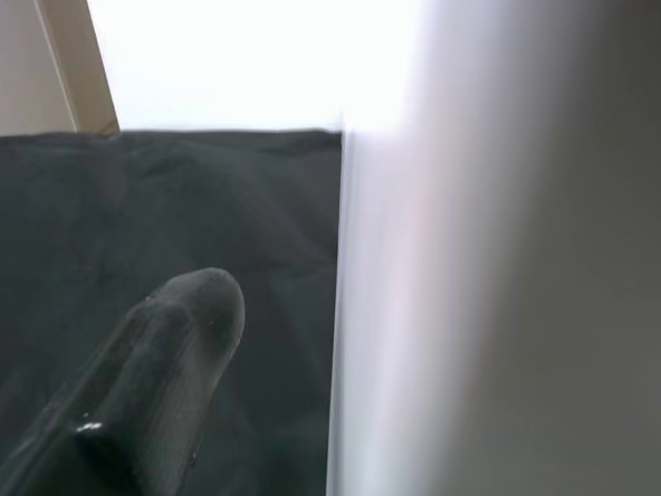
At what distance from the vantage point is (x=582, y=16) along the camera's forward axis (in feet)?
0.269

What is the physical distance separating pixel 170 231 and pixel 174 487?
0.927 ft

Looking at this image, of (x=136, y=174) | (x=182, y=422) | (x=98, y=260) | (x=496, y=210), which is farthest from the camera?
(x=136, y=174)

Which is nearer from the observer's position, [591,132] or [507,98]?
[591,132]

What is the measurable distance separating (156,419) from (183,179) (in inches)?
14.33

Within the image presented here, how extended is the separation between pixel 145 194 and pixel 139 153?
0.097 meters

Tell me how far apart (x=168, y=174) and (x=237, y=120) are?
16.3 centimetres

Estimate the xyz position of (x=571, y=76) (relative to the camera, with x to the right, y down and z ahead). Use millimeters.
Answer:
(45, -32, 84)

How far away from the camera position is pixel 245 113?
0.542 metres

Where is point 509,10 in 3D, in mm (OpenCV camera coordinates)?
(40, -53, 100)

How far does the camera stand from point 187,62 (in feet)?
1.696

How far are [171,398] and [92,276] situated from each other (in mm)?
249

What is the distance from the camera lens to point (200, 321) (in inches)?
3.02

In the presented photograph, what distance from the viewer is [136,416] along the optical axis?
0.063 meters

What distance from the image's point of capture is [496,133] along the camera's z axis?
4.04 inches

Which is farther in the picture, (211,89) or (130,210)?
(211,89)

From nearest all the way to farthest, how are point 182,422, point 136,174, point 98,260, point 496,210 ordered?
point 182,422, point 496,210, point 98,260, point 136,174

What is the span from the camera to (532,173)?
8.8 cm

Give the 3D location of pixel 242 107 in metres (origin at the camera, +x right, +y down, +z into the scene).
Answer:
(-0.104, -0.166, 0.540)

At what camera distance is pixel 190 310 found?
75mm

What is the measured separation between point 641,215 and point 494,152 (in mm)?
41

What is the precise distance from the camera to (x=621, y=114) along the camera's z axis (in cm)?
6.9

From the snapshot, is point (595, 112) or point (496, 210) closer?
point (595, 112)
